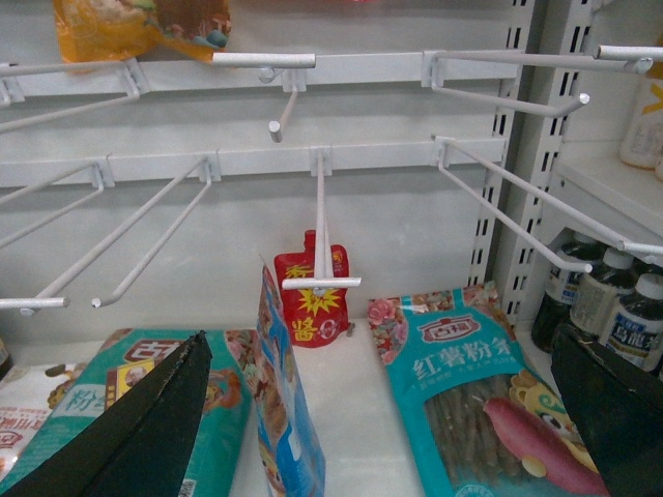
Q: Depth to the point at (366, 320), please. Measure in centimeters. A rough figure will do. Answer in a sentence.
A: The point at (366, 320) sits 64cm from the camera.
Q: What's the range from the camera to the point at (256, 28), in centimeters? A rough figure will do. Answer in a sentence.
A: The distance between the lens and the point at (256, 28) is 43cm.
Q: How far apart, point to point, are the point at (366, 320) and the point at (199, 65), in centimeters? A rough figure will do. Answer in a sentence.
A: The vector from the point at (366, 320) to the point at (199, 65) has a length of 41cm.
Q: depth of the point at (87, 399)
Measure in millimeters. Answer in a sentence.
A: Measured from the camera, the point at (87, 399) is 446mm away.
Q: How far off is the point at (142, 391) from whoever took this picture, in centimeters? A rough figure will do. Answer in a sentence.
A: Relative to the camera, the point at (142, 391) sits at a depth of 8cm.
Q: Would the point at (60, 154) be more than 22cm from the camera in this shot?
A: yes
